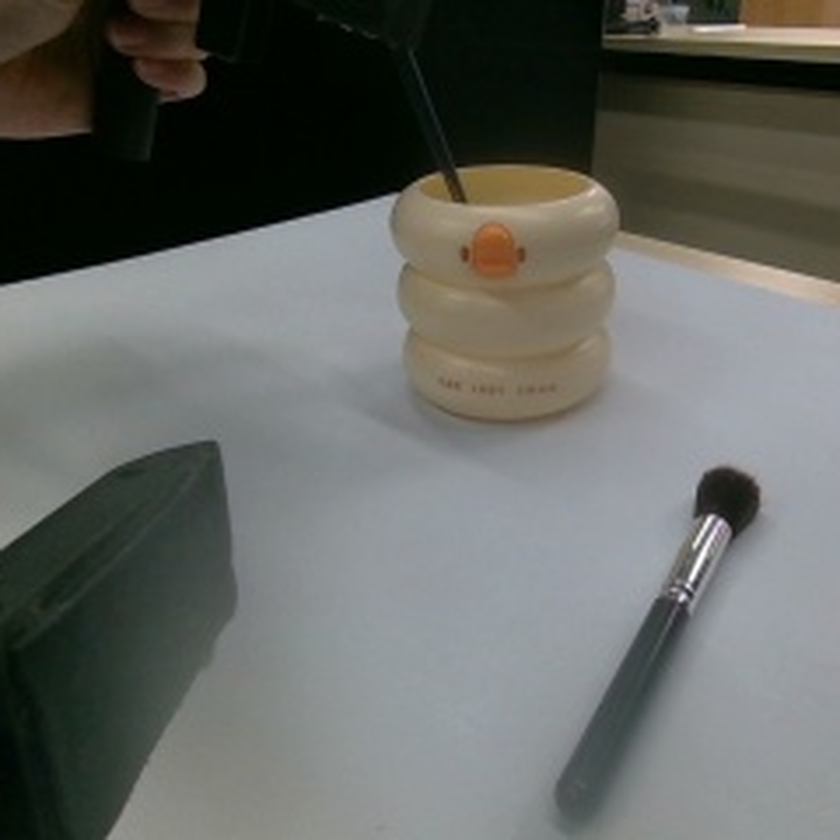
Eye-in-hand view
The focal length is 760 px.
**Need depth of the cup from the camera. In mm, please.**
317 mm

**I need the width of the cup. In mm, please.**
97 mm

